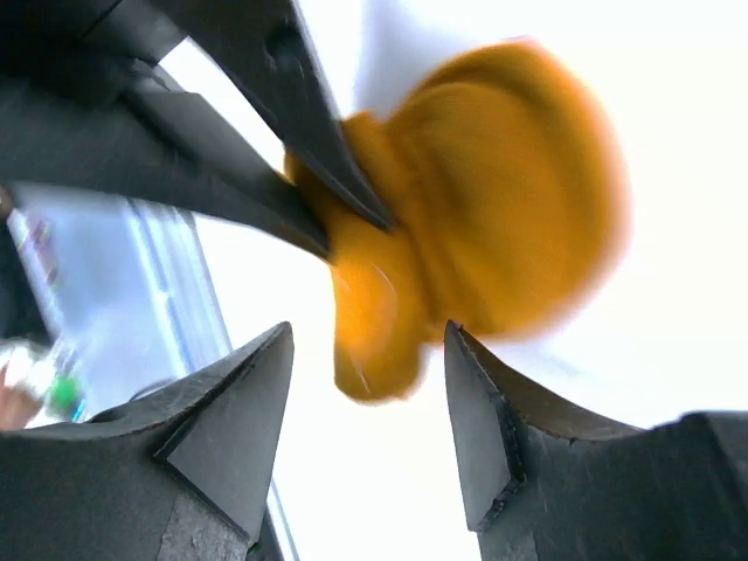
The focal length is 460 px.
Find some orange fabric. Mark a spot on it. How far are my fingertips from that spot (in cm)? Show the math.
Where the fingertips would meet: pixel (366, 335), depth ≈ 14.9 cm
Orange fabric: pixel (494, 168), depth ≈ 13.8 cm
Ahead = object depth - fingertip depth = 13.8 - 14.9 = -1.1 cm
Right of the fingertips ≈ 3.9 cm
Down from the fingertips ≈ -5.1 cm
Straight-line distance = √(ahead² + right² + down²) = √((-1.1)² + 3.9² + (-5.1)²) = 6.5 cm
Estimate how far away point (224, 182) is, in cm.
10.9
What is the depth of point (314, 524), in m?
0.292
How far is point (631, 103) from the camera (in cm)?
11.5
